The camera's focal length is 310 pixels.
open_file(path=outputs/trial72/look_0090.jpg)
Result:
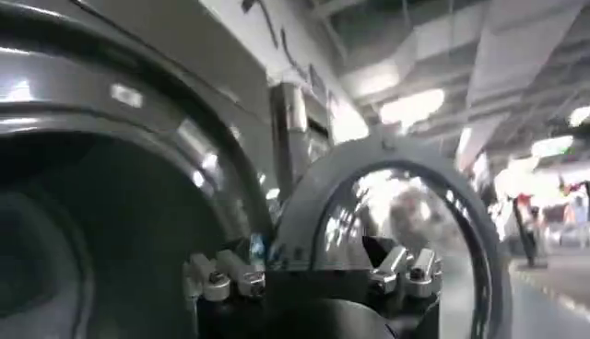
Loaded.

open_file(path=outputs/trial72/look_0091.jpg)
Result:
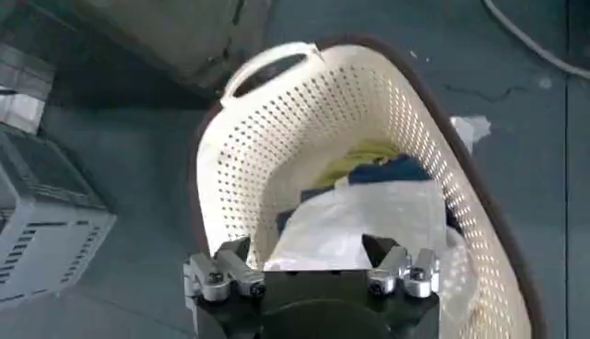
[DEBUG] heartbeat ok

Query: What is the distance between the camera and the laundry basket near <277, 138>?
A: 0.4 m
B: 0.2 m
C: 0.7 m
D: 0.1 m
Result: A: 0.4 m
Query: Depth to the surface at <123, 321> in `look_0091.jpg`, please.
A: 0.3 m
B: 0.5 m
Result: B: 0.5 m
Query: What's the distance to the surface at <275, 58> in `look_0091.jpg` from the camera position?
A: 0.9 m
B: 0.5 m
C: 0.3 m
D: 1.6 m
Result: C: 0.3 m
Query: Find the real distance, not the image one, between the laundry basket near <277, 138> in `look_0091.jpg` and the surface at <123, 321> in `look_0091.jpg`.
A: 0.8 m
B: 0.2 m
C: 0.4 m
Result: C: 0.4 m
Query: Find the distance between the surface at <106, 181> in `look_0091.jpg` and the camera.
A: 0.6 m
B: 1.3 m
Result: A: 0.6 m
